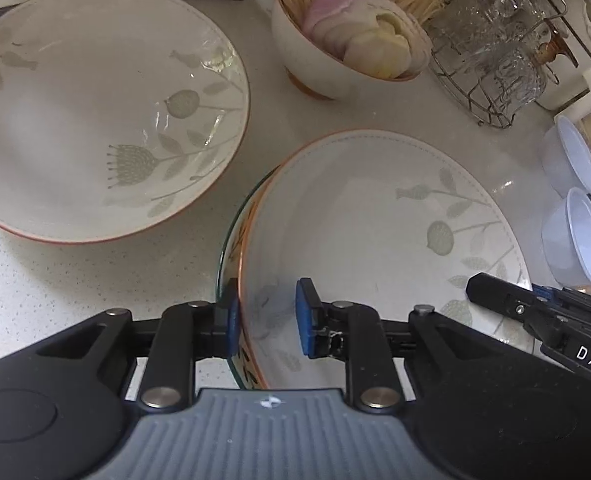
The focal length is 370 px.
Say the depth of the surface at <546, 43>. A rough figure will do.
The distance between the lens and the surface at <546, 43> is 26 centimeters.
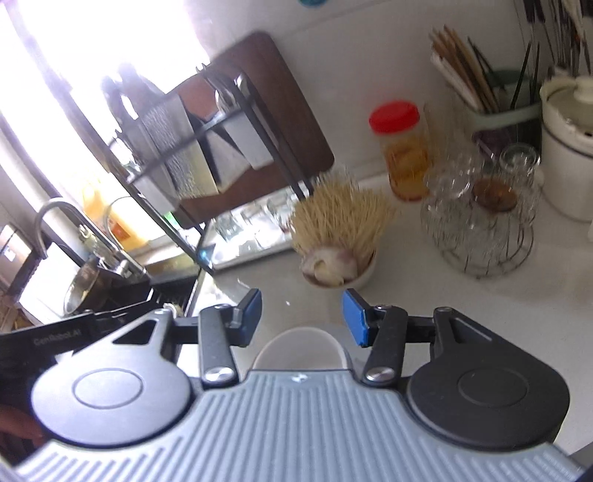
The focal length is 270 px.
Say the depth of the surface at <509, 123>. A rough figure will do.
The distance between the lens and the surface at <509, 123> is 33 centimeters.
